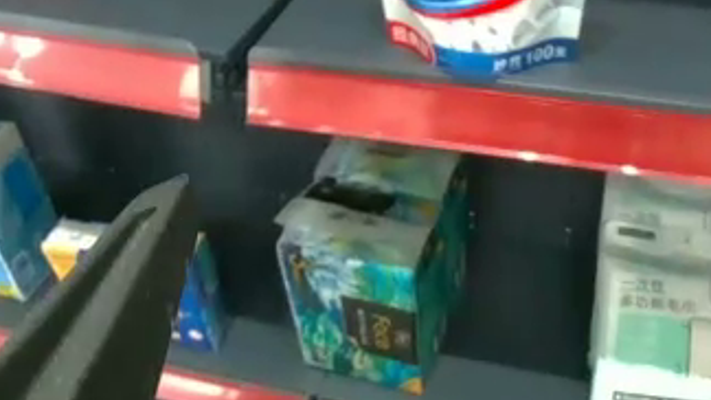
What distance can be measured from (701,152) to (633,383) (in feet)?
1.010

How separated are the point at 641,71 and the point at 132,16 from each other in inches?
13.22

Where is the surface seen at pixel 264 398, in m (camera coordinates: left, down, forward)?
(0.088, 0.196, 0.708)

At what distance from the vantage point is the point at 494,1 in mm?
417

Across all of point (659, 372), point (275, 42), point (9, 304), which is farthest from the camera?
point (9, 304)

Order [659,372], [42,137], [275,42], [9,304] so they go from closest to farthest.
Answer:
1. [275,42]
2. [659,372]
3. [9,304]
4. [42,137]

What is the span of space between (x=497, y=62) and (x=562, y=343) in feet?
1.329

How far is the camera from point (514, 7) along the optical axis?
419 mm

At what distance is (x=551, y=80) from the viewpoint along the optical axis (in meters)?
0.437

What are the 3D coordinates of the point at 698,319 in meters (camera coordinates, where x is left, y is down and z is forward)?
(-0.323, 0.113, 0.646)

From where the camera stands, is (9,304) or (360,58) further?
(9,304)

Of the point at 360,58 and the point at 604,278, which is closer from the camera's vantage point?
the point at 360,58

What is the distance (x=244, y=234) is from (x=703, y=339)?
1.694 ft

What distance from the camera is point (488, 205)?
838 millimetres

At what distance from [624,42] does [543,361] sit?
37.3 centimetres

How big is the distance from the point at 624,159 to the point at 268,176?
1.736 feet

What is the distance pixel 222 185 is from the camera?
910 mm

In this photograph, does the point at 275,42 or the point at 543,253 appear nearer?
the point at 275,42

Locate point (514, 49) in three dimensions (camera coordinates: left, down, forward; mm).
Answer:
(-97, -90, 435)

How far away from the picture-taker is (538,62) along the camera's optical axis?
1.477 ft

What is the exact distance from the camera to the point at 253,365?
2.399 ft

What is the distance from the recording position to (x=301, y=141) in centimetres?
84.0

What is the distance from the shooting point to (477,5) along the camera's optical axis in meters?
0.422
